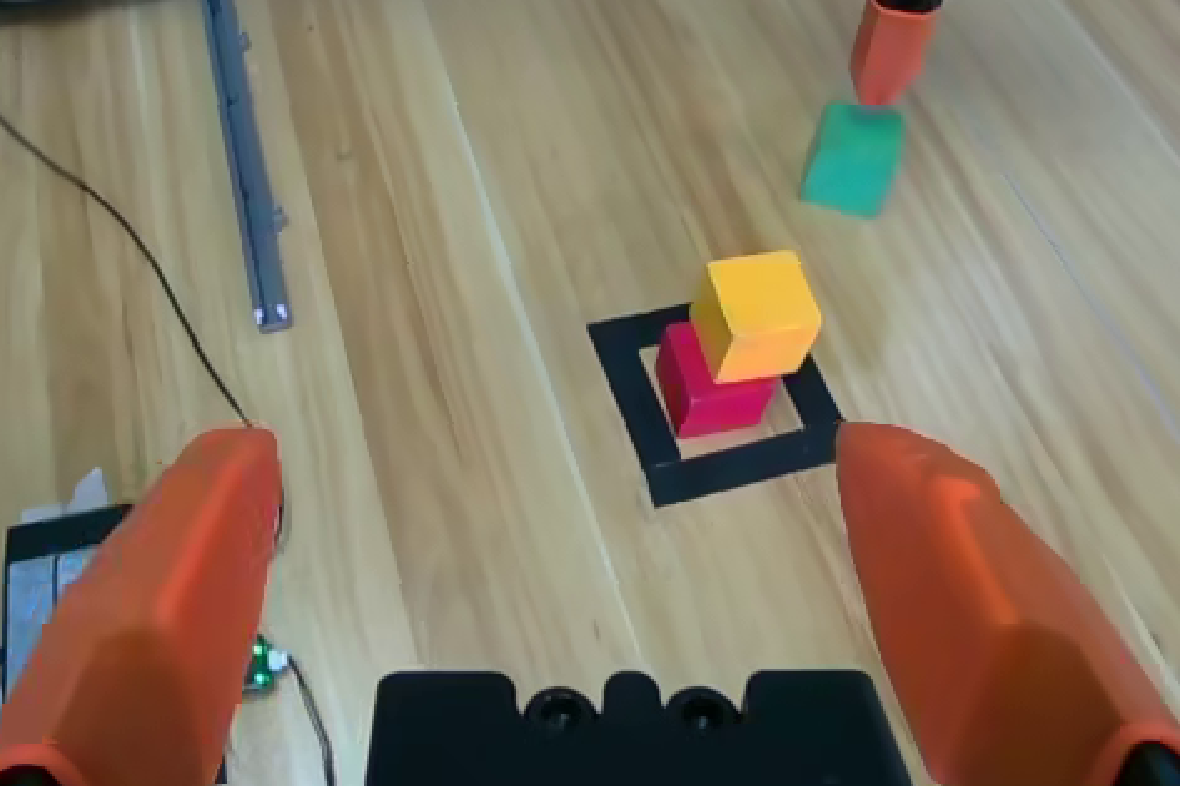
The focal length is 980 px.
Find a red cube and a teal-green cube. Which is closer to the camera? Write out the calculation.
Red cube: pixel (702, 407), depth: about 43.6 cm
Teal-green cube: pixel (851, 170), depth: about 50.0 cm
Comparison: 43.6 < 50.0
Closer to the camera: red cube
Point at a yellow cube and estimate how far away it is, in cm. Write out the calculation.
Position in the image: (757, 315)
Edge pixels: (695, 326), (816, 307)
Apparent size = sqrt((816 - 695)^2 + (326 - 307)^2) = 122 px
True size: about 5.2 cm
Distance from the camera = focal length * true size / apparent size = 980 * 5.2 / 122 = 41.8 cm
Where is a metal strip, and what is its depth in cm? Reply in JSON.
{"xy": [248, 160], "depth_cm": 51.9}
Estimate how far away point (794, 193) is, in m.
0.532
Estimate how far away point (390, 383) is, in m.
0.474
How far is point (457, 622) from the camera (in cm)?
42.1
